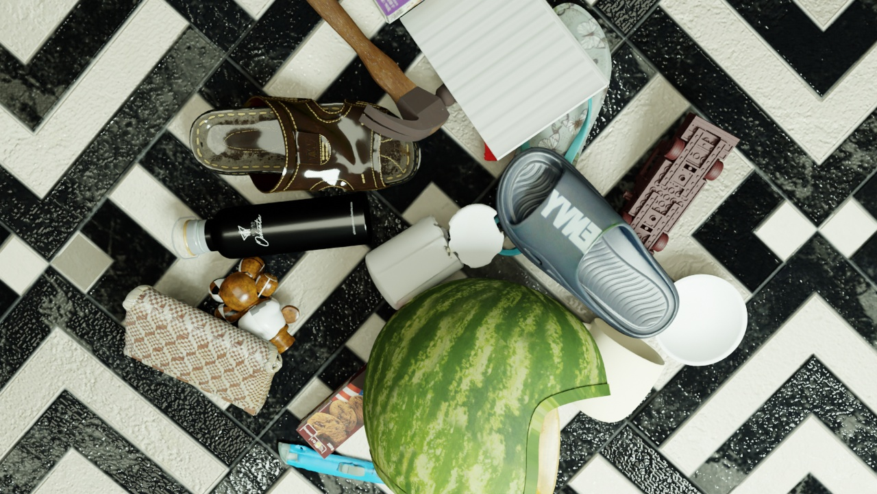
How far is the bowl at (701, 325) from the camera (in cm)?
76.4
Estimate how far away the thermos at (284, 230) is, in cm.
73.5
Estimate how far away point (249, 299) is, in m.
0.717
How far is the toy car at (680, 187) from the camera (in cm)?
73.0
